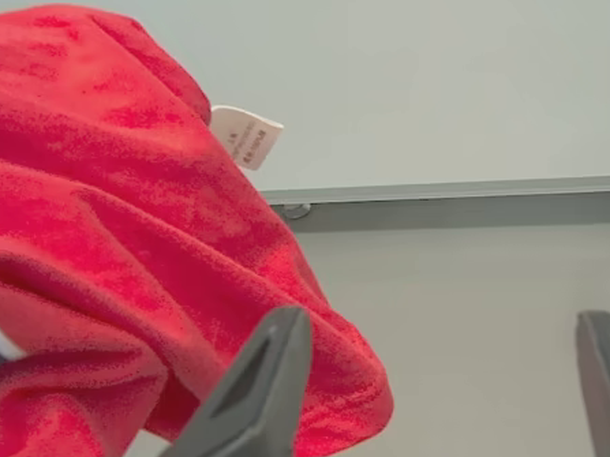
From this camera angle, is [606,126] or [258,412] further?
[606,126]

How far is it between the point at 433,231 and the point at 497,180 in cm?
11.4

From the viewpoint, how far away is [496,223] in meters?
0.787

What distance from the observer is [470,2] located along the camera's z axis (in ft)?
2.013

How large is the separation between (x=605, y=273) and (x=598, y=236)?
62 millimetres

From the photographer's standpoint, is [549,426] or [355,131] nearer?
[549,426]

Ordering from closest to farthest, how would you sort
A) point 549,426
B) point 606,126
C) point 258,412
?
point 258,412, point 549,426, point 606,126

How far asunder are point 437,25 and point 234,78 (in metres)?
0.223

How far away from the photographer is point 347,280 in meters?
0.777

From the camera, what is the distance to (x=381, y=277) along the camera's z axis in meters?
0.765

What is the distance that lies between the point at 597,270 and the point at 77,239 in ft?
2.123

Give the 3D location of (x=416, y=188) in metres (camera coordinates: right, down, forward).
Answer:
(0.129, -0.045, 0.761)

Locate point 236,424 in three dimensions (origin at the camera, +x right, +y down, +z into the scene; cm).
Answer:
(-0.8, 2.5, 8.5)

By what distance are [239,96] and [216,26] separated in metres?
0.076

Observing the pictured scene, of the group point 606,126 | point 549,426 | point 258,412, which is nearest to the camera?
point 258,412

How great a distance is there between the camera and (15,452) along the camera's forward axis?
132mm

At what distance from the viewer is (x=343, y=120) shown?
2.396 ft

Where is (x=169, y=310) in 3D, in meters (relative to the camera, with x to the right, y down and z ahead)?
(-0.030, 0.019, 0.155)

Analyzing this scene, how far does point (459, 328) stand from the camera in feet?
2.207

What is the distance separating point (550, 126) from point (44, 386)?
624 millimetres

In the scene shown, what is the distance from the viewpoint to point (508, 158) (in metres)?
0.703

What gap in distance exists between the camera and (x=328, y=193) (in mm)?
796
